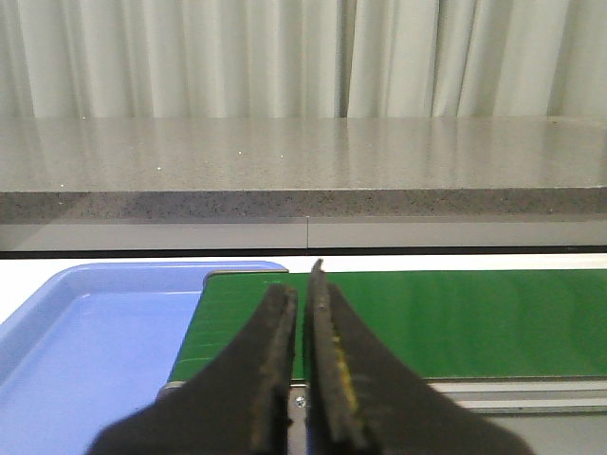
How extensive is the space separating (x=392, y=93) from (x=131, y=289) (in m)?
0.77

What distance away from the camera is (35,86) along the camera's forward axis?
3.522 feet

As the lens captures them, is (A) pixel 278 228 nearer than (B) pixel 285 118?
Yes

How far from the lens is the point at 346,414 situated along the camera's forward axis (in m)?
0.07

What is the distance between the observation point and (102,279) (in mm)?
530

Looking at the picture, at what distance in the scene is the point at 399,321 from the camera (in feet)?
1.18

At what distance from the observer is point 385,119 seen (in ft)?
3.61

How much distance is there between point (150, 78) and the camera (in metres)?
1.07

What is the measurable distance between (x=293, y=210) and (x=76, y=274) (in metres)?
0.27

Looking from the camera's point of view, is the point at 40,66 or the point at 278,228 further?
the point at 40,66

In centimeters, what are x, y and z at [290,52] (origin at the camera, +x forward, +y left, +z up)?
(104.4, 3.1, 34.4)

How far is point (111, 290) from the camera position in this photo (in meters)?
0.53

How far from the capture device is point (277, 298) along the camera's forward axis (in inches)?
4.07

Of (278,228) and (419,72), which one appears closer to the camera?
(278,228)

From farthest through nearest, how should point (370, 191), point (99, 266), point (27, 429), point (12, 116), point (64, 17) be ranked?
1. point (12, 116)
2. point (64, 17)
3. point (370, 191)
4. point (99, 266)
5. point (27, 429)

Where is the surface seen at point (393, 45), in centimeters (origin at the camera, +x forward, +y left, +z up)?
(104.1, -19.8, 35.8)

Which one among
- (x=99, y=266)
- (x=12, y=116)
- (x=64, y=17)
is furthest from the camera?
(x=12, y=116)

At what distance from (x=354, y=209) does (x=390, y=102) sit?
0.56 meters

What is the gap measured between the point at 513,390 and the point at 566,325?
88 mm

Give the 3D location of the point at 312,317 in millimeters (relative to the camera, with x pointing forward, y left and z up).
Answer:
(98, -2, -23)

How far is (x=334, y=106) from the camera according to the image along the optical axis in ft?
3.57

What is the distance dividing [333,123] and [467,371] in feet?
2.66

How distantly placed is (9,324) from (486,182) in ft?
1.84
